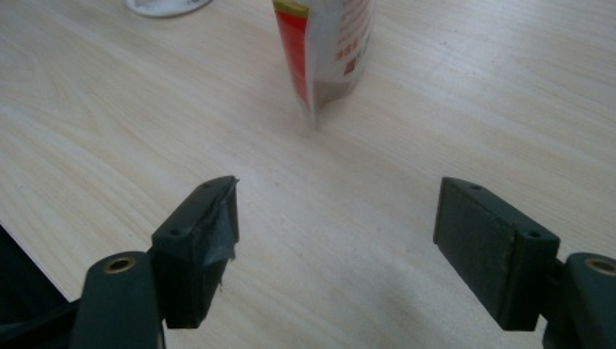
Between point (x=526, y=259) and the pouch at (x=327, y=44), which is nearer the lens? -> Point (x=526, y=259)
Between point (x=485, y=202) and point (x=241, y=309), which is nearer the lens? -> Point (x=485, y=202)
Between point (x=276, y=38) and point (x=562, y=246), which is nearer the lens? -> Point (x=562, y=246)
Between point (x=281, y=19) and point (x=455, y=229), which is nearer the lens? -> Point (x=455, y=229)
